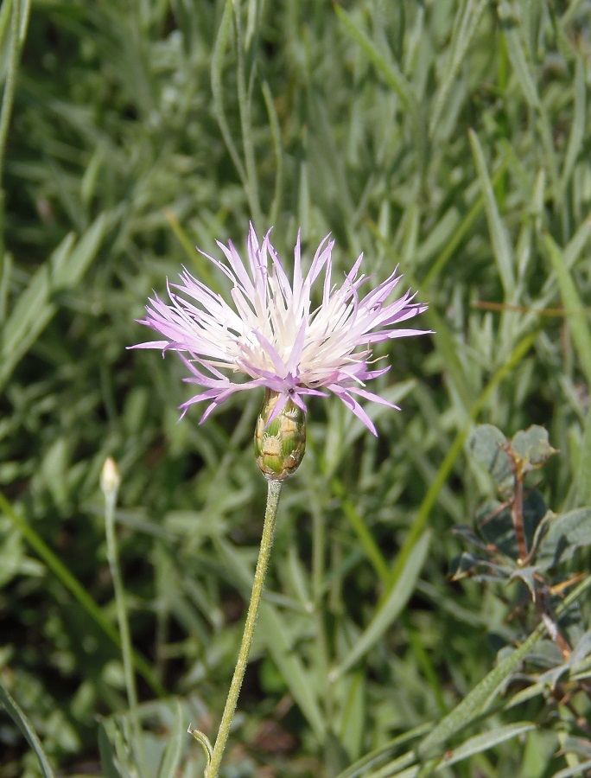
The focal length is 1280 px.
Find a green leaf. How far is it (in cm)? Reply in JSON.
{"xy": [494, 221], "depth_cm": 25.5}
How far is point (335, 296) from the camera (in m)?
0.215
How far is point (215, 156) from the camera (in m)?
0.340
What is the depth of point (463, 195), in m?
0.284
